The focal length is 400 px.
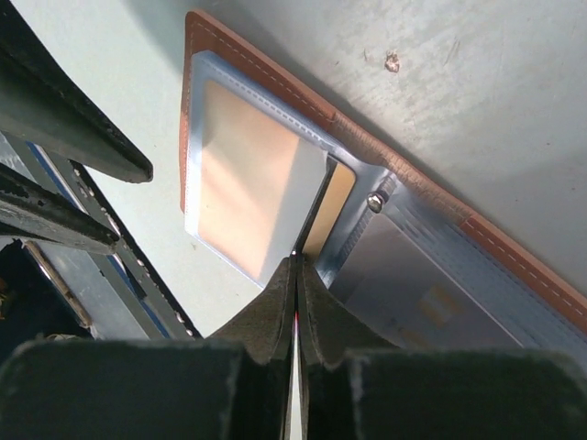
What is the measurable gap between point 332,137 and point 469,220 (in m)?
0.042

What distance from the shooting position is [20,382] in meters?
0.031

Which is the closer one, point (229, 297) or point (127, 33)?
point (127, 33)

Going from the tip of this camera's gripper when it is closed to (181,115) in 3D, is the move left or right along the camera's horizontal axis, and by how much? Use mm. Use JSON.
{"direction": "left", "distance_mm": 45}

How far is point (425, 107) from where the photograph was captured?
92mm

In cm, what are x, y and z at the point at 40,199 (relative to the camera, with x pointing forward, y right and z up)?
(10.6, -6.7, 0.6)

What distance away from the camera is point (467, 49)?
0.260ft

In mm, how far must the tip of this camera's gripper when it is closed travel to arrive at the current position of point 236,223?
31

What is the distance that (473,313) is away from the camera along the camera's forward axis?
0.345 feet

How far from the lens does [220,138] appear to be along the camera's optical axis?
0.138m

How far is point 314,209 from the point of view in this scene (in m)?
0.129

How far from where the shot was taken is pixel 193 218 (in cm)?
18.0

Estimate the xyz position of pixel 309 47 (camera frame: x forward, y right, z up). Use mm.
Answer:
(104, 4, 46)

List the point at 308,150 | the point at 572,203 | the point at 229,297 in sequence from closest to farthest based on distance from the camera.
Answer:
the point at 572,203 < the point at 308,150 < the point at 229,297

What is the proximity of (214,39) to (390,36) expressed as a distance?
0.191 ft

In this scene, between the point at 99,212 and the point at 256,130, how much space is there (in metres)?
0.225

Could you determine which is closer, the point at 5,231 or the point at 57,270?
the point at 5,231

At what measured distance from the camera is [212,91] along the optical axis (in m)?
0.128

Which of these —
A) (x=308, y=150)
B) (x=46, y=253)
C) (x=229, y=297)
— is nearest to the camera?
(x=308, y=150)

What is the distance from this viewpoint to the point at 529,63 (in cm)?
7.3

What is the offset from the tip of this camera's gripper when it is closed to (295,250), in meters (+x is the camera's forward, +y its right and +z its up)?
(-0.003, 0.000, 0.006)

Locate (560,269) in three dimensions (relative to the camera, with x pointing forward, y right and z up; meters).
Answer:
(0.089, 0.062, -0.011)

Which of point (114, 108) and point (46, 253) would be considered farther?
point (46, 253)

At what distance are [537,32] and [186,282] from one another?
237mm

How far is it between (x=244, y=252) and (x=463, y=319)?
9.3cm

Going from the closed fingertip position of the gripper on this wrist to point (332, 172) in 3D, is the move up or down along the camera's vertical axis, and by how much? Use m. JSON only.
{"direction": "up", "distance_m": 0.031}

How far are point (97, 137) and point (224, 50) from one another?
47 mm
